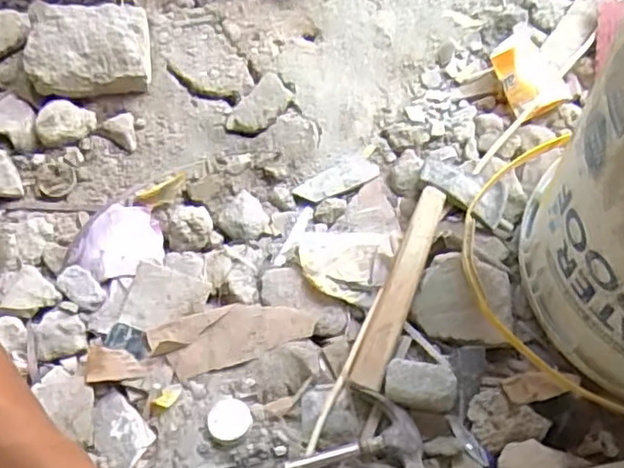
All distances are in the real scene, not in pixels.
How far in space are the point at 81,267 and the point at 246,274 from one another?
17.6cm

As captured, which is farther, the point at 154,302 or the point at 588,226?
the point at 154,302

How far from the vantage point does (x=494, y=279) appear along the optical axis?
2.094 feet

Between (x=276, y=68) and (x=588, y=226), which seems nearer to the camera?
(x=588, y=226)

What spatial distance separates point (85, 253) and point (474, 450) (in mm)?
441

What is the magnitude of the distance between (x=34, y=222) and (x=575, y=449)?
61.9cm

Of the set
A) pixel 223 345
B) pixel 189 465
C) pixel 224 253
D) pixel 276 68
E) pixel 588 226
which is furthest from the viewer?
pixel 276 68

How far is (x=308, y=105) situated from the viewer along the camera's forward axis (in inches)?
31.13

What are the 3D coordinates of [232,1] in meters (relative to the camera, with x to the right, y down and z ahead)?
(-0.106, -0.312, 0.851)

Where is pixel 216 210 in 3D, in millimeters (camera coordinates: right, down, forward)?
(-110, -27, 732)

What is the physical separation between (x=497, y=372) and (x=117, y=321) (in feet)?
1.282

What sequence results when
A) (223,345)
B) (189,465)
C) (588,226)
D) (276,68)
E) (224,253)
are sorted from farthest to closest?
1. (276,68)
2. (224,253)
3. (223,345)
4. (189,465)
5. (588,226)

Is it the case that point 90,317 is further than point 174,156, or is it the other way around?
point 174,156

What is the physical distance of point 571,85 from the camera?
0.801 m

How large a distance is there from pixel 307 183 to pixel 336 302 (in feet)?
0.504

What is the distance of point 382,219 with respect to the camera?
0.720 m

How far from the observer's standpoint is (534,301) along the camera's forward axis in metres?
0.659

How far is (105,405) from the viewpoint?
2.056 ft

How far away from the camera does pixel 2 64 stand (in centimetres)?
79.0

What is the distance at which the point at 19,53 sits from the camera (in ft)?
2.550

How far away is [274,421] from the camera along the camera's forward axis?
0.607 metres

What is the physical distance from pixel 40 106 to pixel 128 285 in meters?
0.270

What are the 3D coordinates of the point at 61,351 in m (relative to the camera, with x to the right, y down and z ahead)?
(-0.259, 0.121, 0.653)
